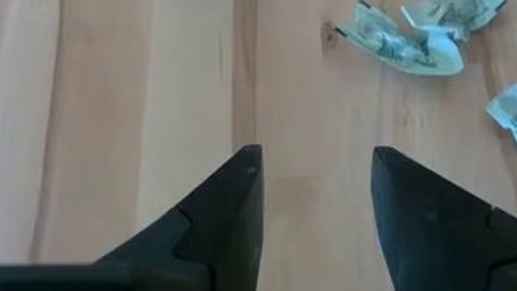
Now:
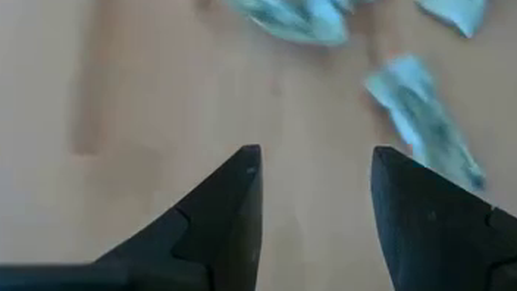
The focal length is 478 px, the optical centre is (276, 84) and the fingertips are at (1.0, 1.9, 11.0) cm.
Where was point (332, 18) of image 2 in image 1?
[449, 49]
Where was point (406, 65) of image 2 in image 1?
out of view
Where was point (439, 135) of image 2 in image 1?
out of view
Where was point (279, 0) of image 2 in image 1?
[398, 37]
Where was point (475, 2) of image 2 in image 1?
out of view
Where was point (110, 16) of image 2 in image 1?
[253, 63]
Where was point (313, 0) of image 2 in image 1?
[430, 34]
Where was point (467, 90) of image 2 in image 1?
out of view
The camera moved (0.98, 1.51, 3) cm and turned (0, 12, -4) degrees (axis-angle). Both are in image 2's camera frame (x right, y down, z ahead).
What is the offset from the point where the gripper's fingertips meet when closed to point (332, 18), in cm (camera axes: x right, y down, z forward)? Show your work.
Same point in image 1: (449, 49)
Lens distortion: small
Without the rotation = (449, 49) rotated by (0, -12, 4) degrees = (344, 59)
Parallax in y = 59 - 18 = 41 px
Pixels from centre = 59 - 84 = -25 px
Depth = (focal length × move down - pixels from centre × move ahead) / parallax = (478 × 1.51 - (-25) × 3) / 41 = (721.78 - (-75)) / 41 = 796.78 / 41 = 19.4 cm
Right of the camera = (x - centre x) × depth / focal length = (332 - 276) × 19.4 / 478 = 2.3 cm
Down from the camera = (y - centre y) × depth / focal length = (18 - 84) × 19.4 / 478 = -2.7 cm
From the fingertips = (right, down, depth) - fingertips = (2.3, -2.7, 19.4) - (1.0, 1.9, 11.0) = (1.3, -4.6, 8.4) cm
Would the fingertips close on that exact spot? no
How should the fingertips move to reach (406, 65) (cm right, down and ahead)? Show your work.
Same point in image 1: out of view, so can't triangulate
Estimated depth ≈ 18.4 cm
Right of the camera = (x - centre x) × depth / focal length = (406 - 276) × 18.4 / 478 = 5.0 cm
Down from the camera = (y - centre y) × depth / focal length = (65 - 84) × 18.4 / 478 = -0.7 cm
From the fingertips = (right, down, depth) - fingertips = (5.0, -0.7, 18.4) - (1.0, 1.9, 11.0) = (4.0, -2.6, 7.4) cm
Would the fingertips close on that exact spot? no
